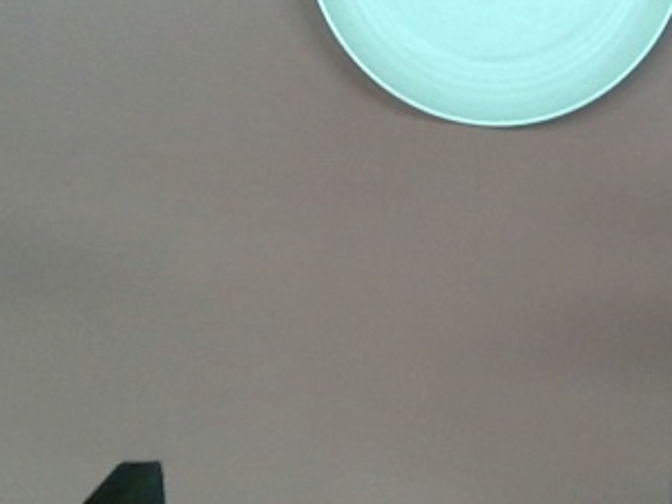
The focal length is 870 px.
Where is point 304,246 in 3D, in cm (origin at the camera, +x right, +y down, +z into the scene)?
(-1.9, -0.4, 57.9)

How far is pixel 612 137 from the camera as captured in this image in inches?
20.72

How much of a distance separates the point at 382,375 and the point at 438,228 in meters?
0.111

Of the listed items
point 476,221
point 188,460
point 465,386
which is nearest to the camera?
point 476,221

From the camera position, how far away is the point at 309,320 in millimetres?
595

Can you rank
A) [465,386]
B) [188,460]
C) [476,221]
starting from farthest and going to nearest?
[188,460] > [465,386] > [476,221]

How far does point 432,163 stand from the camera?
21.63 inches

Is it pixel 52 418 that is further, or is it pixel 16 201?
pixel 52 418

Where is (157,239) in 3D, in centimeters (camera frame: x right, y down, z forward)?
(-11.4, -0.9, 59.2)

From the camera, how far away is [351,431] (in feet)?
2.023

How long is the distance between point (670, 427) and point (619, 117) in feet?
0.730

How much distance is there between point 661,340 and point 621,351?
2.8 centimetres

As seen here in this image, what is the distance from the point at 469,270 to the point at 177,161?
0.659ft

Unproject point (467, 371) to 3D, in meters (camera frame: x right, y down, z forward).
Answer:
(0.090, 0.081, 0.590)

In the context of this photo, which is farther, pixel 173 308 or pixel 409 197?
pixel 173 308

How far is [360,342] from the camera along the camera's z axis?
595 mm

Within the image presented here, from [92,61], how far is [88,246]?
12.2 cm

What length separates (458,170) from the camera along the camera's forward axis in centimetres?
54.8

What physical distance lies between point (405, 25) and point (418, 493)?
32.7 centimetres

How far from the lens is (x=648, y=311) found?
558 millimetres

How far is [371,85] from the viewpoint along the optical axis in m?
0.540

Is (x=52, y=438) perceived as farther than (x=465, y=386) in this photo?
Yes

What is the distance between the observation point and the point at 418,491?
0.625 metres
